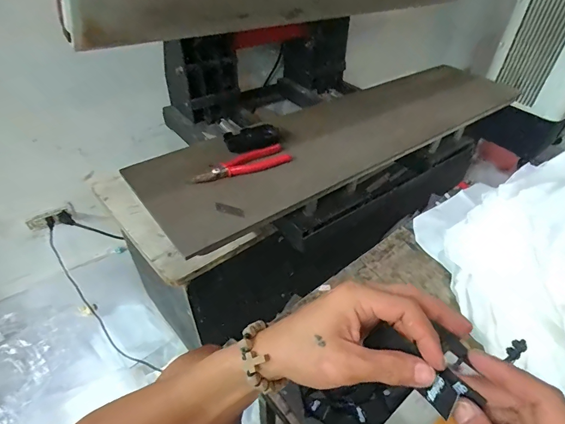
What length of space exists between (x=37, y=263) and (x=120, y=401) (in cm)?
91.9

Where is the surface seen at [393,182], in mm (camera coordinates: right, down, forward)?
(244, -65, 772)

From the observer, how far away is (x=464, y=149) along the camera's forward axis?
2.947 ft

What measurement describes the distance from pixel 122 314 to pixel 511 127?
1475mm

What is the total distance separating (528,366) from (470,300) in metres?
0.124

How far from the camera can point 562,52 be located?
115.8 centimetres

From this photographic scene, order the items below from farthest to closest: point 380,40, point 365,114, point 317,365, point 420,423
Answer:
1. point 380,40
2. point 365,114
3. point 420,423
4. point 317,365

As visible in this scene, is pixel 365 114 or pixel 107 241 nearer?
pixel 365 114

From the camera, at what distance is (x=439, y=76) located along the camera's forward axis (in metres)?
1.004

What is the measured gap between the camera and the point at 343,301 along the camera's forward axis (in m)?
0.262

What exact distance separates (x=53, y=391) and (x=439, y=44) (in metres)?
1.973

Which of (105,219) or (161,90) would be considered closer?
(161,90)

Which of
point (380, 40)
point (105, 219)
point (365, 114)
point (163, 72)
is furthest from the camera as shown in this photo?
point (380, 40)

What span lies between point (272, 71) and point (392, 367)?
1105 mm

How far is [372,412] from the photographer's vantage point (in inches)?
18.70

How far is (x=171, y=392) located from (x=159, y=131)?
90.2 centimetres

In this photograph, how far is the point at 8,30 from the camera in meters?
0.665

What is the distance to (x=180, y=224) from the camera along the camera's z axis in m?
0.530

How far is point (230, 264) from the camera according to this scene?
2.313ft

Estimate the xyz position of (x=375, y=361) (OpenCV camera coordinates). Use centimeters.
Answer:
(6.5, 10.5, 24.5)

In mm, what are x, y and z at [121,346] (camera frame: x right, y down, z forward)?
(-450, 380, 1023)

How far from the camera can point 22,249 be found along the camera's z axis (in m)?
1.049

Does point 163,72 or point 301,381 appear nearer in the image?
point 301,381
